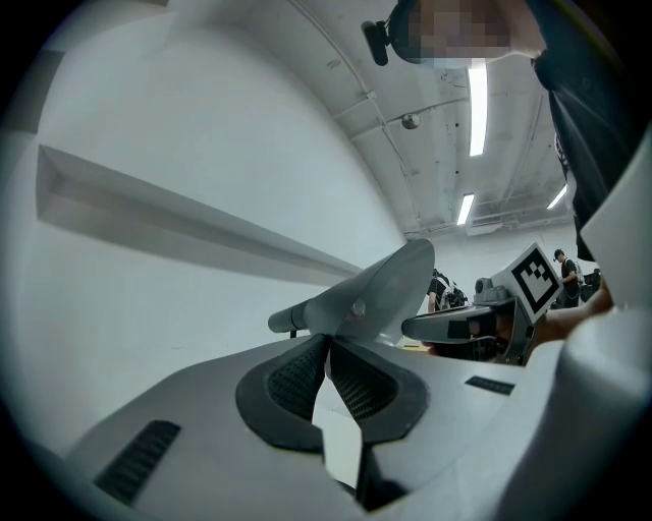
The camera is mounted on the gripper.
The spot at (262, 207) has a depth from the camera of 0.53 m.
From the lens, the spot at (282, 166) is about 0.64 m away.
The 3D distance between the spot at (441, 248) and the spot at (276, 124) comes to 4.66 m.
